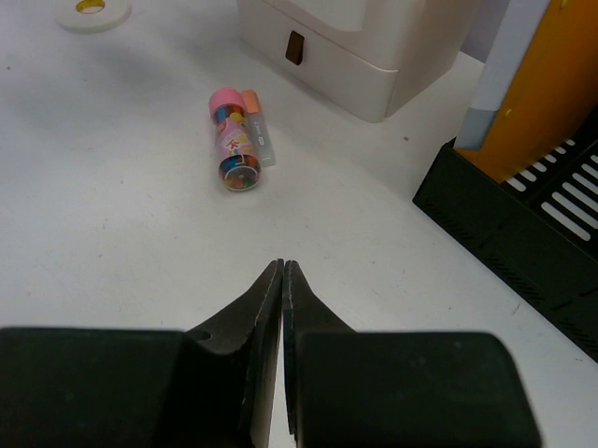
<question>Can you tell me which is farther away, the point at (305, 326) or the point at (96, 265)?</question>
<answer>point at (96, 265)</answer>
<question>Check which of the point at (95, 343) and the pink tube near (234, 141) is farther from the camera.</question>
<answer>pink tube near (234, 141)</answer>
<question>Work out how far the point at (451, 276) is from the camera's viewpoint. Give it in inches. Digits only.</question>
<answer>14.1</answer>
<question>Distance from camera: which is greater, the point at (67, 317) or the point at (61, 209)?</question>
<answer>point at (61, 209)</answer>
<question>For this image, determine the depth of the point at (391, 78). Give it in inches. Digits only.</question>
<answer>16.1</answer>
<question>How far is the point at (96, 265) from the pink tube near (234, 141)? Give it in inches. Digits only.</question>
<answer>7.1</answer>
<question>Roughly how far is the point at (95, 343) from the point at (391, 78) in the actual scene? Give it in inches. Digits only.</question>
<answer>17.1</answer>
